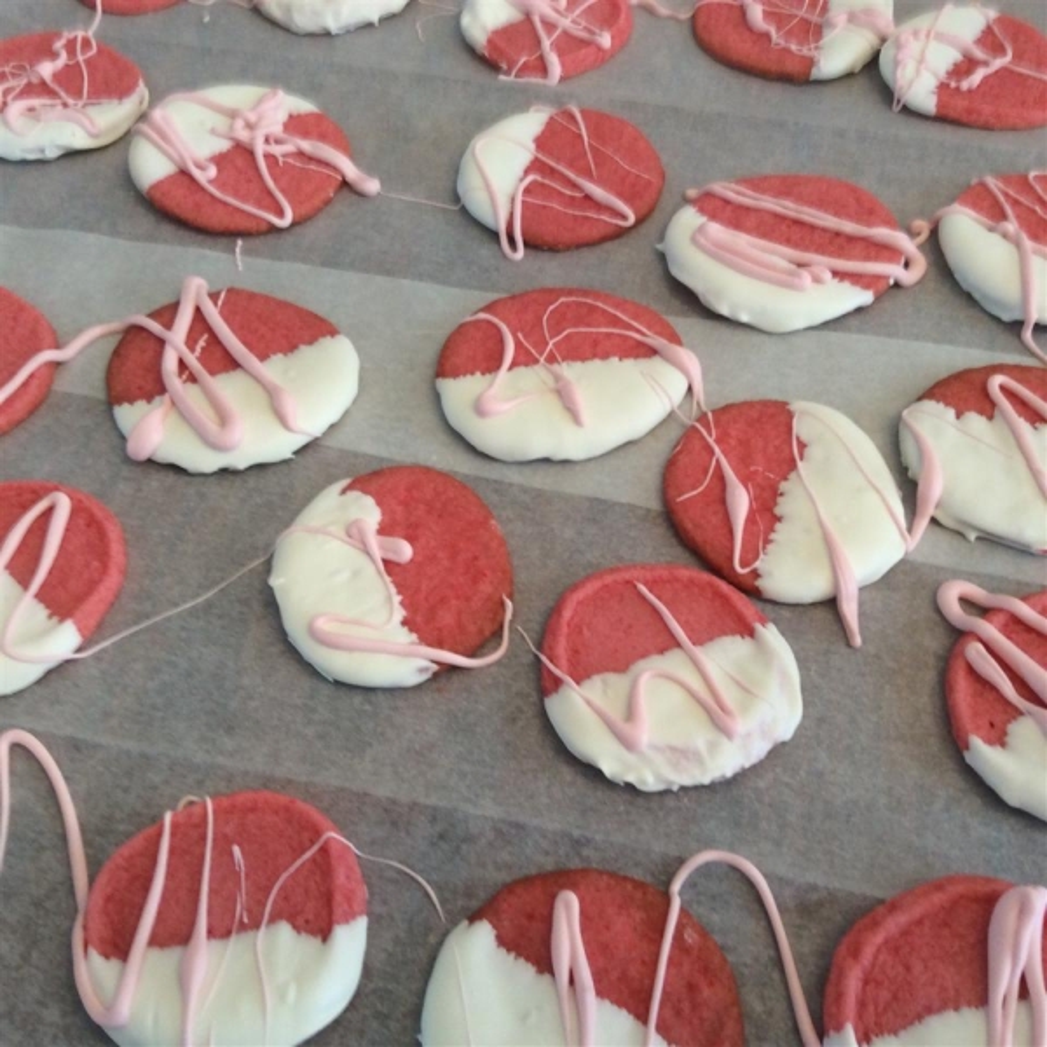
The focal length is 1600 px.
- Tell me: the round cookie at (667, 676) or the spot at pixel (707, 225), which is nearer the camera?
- the round cookie at (667, 676)
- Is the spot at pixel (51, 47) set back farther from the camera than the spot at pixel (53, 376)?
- yes
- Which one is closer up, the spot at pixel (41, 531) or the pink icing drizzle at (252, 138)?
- the spot at pixel (41, 531)
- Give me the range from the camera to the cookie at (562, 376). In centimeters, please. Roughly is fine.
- 40 centimeters
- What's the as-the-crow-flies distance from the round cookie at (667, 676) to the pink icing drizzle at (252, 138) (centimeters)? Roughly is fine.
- 20 centimeters
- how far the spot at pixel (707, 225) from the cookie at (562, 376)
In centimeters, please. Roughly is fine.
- 6 centimeters
